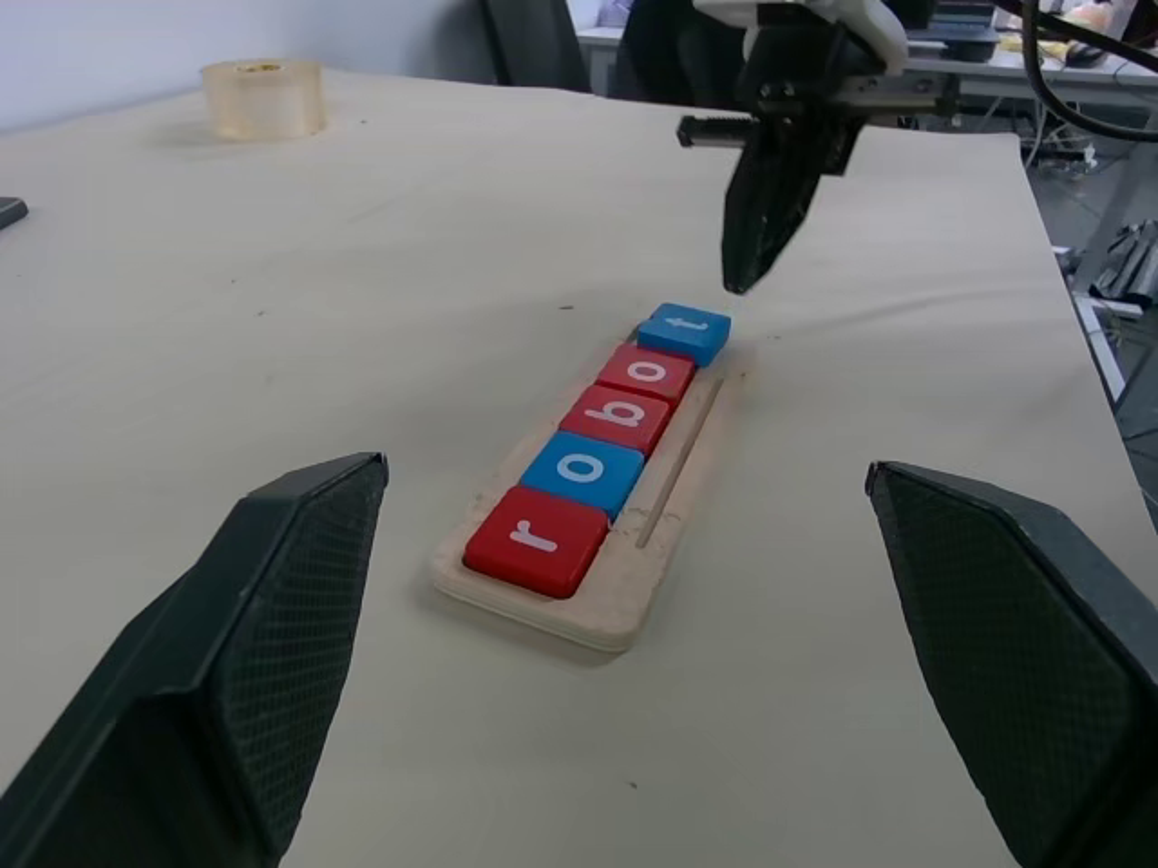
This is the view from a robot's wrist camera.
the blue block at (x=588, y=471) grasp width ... 3.0 centimeters
